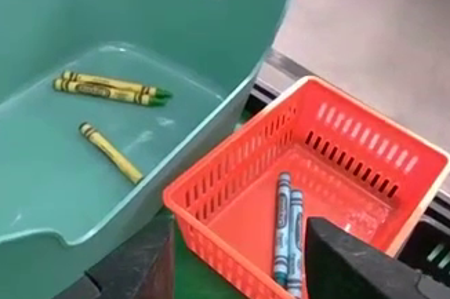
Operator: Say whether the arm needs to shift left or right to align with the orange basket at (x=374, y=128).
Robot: right
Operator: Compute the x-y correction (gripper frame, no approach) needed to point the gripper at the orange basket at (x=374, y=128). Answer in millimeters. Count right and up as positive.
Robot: [103, -27]
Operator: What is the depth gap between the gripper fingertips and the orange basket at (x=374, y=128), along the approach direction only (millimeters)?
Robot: 197
